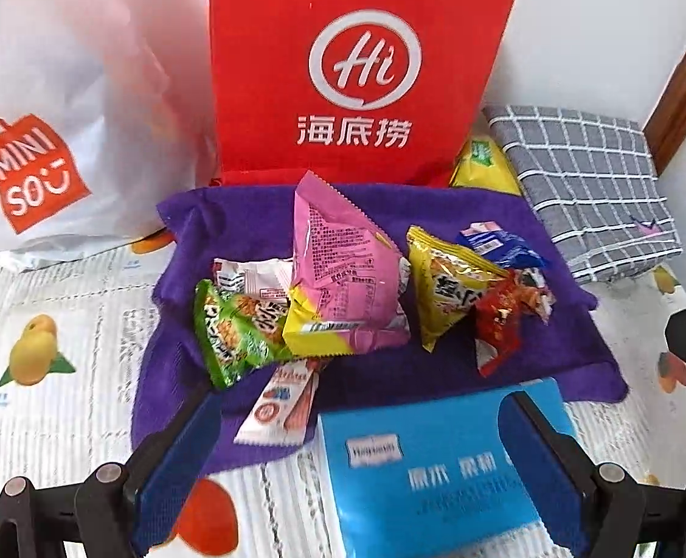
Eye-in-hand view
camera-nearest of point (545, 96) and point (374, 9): Point (374, 9)
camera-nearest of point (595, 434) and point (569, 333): Point (595, 434)
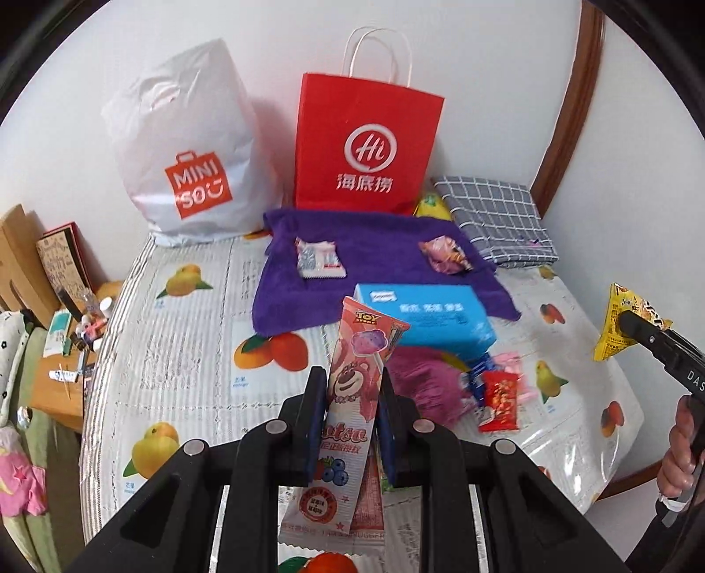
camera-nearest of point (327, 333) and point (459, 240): Point (327, 333)
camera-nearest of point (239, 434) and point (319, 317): Point (239, 434)
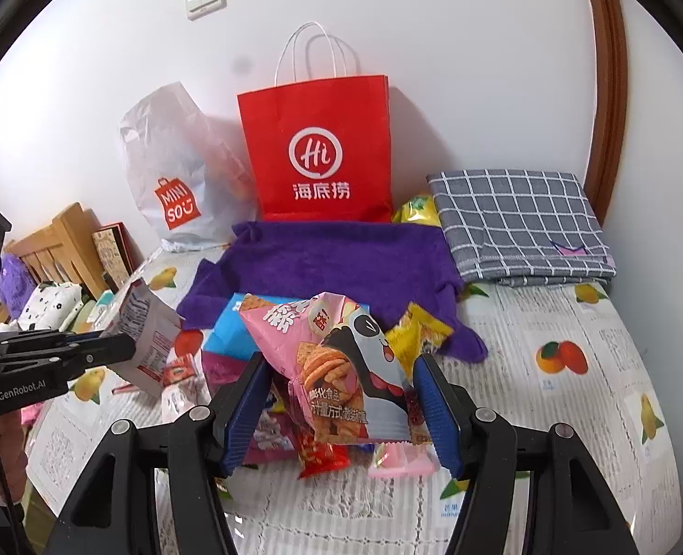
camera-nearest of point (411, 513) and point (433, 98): Point (411, 513)
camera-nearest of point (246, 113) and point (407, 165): Point (246, 113)
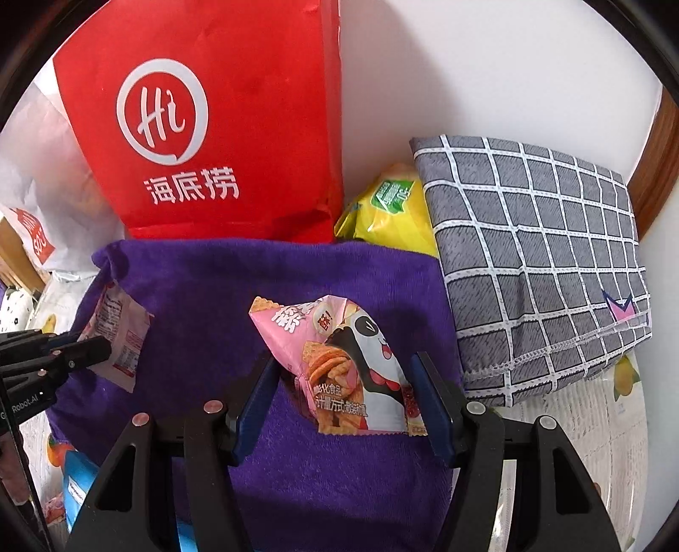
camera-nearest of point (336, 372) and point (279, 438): Point (336, 372)
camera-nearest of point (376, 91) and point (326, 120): Point (326, 120)
